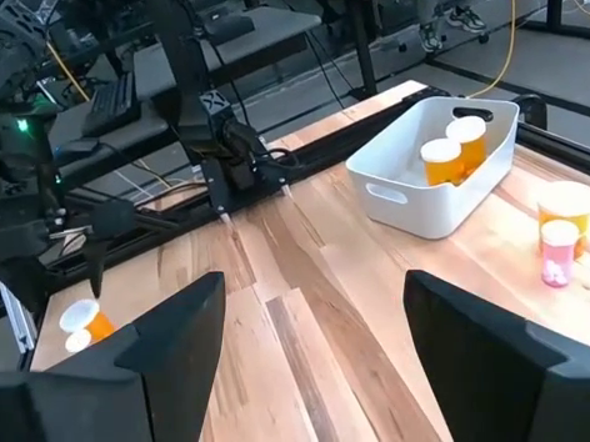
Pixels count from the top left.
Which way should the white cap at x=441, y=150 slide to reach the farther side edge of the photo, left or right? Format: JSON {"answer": "left"}
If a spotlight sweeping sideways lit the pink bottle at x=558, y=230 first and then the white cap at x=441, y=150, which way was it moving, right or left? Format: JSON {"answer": "left"}
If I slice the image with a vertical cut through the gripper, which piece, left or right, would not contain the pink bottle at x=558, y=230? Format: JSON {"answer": "left"}
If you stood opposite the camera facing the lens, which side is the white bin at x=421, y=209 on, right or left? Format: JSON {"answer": "left"}
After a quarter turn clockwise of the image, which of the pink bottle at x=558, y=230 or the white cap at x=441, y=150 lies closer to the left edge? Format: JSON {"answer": "the pink bottle"}
